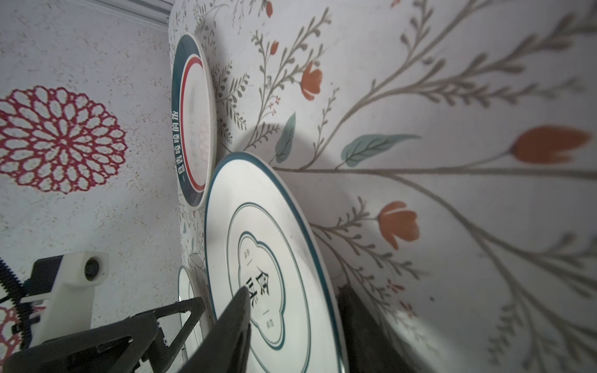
### What distance separates the point at column 533, row 283 from the camera? Answer in cm. Answer in JSON.
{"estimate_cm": 5}

### How far apart, point to point, are the point at column 147, row 138 and the point at column 77, row 183? Answer in cm. Answer in JSON.
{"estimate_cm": 14}

### Between the point at column 438, row 128 and the point at column 147, row 138, how much farther out is the latter? Answer in cm. Answer in JSON.
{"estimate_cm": 37}

